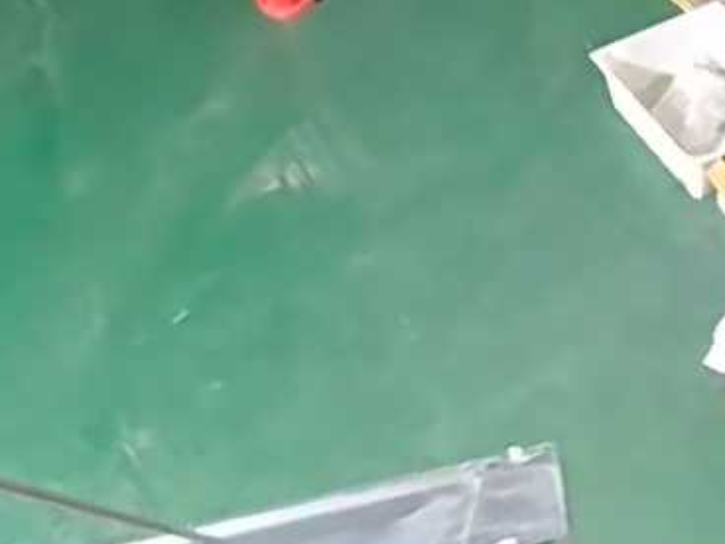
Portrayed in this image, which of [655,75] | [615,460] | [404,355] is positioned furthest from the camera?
[655,75]

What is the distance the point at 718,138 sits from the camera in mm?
1895

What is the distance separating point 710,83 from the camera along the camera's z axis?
1953 millimetres

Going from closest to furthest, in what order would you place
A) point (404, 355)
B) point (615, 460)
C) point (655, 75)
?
point (615, 460), point (404, 355), point (655, 75)

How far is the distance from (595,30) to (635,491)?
42.60 inches

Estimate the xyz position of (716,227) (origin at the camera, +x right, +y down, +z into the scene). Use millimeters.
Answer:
(564, -69, 1734)

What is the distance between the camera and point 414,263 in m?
1.83

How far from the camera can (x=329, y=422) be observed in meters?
1.71

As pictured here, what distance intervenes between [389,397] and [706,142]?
2.378 ft

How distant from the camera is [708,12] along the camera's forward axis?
199.8cm

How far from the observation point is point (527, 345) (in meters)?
1.70

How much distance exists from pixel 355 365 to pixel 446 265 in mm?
216

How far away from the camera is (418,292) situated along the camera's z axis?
179.7cm

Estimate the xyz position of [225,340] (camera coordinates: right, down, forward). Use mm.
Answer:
(-204, 104, 1840)

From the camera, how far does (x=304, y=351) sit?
1.80 m

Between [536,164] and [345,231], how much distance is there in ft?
1.23

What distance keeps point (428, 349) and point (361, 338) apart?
112 mm

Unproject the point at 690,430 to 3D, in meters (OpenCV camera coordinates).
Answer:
(0.457, 0.226, 1.532)

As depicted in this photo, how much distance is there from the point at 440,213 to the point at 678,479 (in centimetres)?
62.8

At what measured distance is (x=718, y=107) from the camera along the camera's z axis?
1.92m

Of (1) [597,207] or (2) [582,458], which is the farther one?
(1) [597,207]

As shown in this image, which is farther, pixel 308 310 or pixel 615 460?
pixel 308 310
